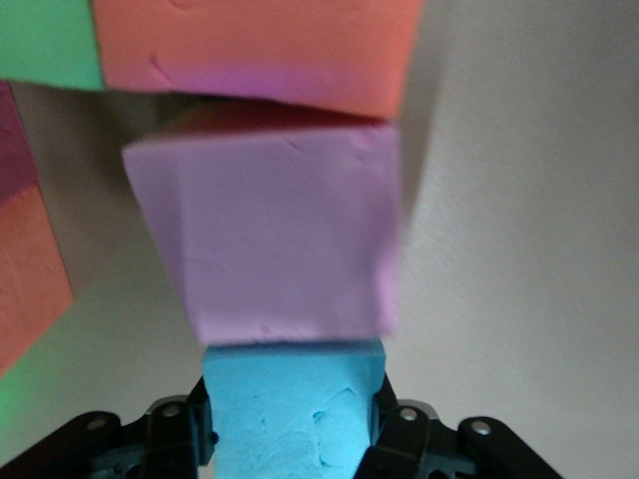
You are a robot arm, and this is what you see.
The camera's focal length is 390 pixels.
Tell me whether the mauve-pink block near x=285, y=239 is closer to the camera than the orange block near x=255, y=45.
Nope.
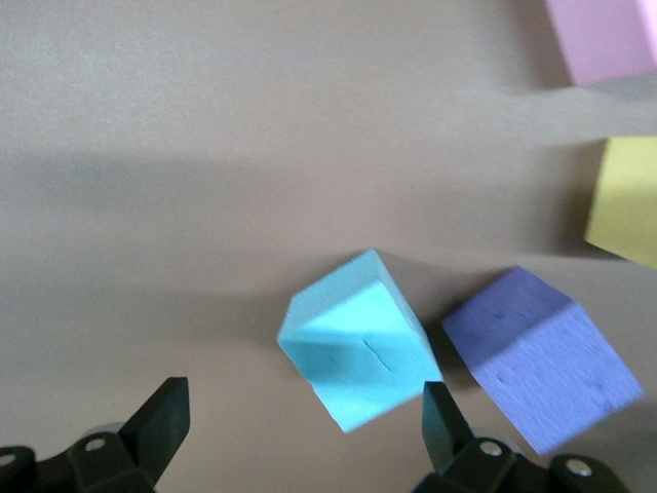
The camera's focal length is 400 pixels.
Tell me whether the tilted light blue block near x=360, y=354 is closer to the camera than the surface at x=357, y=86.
Yep.
